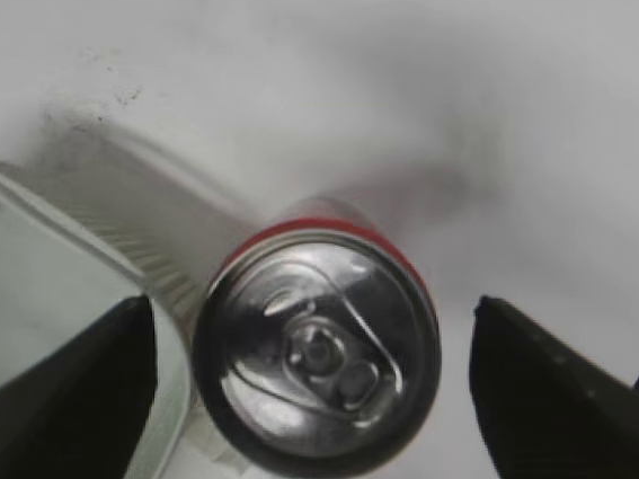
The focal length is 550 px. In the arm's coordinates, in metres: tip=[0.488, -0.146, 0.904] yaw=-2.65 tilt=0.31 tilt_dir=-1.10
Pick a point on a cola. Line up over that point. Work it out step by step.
Cola: at (316, 366)
Where the gripper would land: (312, 342)
Offset right in the picture ≈ 0.001 m
Offset up in the picture ≈ 0.000 m
Picture right, in the arm's axes = (cos(yaw), sin(yaw)) = (cos(-2.65), sin(-2.65)) = (-0.882, -0.472)
Picture up, in the arm's axes = (-sin(yaw), cos(yaw)) = (0.472, -0.882)
Move = offset right * picture right + offset up * picture up = 0.001 * (-0.882, -0.472) + 0.000 * (0.472, -0.882) = (-0.001, 0.000) m
Goal = tip + move = (0.488, -0.146) + (-0.001, 0.000) = (0.487, -0.146) m
Length of the move = sqrt((-0.001)^2 + 0.000^2) = 0.001 m
Lined up before moving (within 0.02 m)? 0.001 < 0.02, so yes
